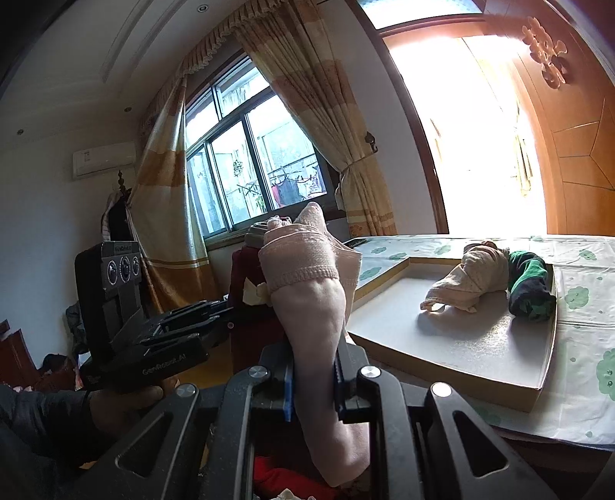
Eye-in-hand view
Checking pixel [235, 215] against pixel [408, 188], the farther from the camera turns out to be pixel [235, 215].
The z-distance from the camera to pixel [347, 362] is eight centimetres.
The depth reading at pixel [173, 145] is one hundred seventy-one centimetres.
